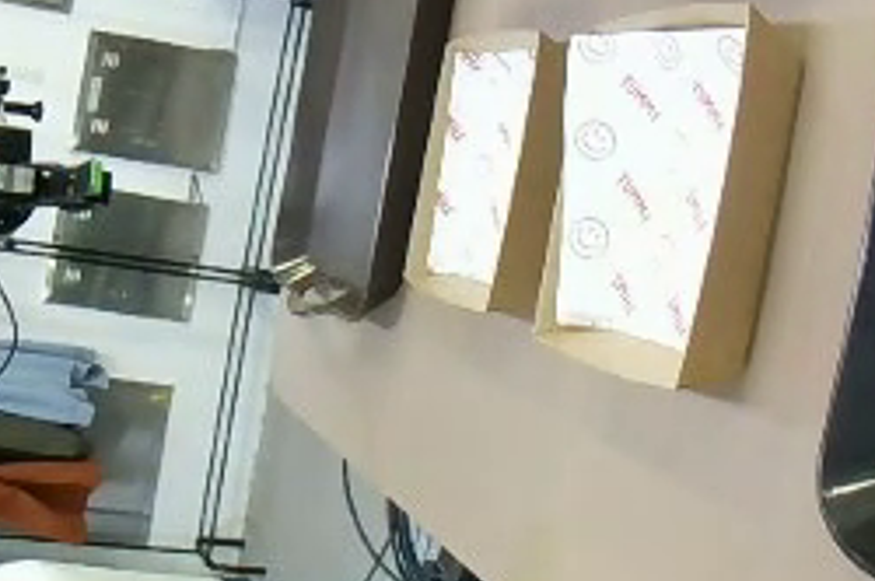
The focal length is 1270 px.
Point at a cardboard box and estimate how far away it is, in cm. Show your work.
Position in the image: (684, 92)
Edge pixels: (639, 380), (692, 9)
Apparent size = √((692 - 639)² + (380 - 9)²) = 375 px
Physical size ≈ 15.0 cm
Distance from the camera = focal length × physical size / apparent size = 1270 × 15.0 / 375 = 50.8 cm
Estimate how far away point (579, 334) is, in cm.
55.2
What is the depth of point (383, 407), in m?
0.834
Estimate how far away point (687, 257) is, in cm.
46.6
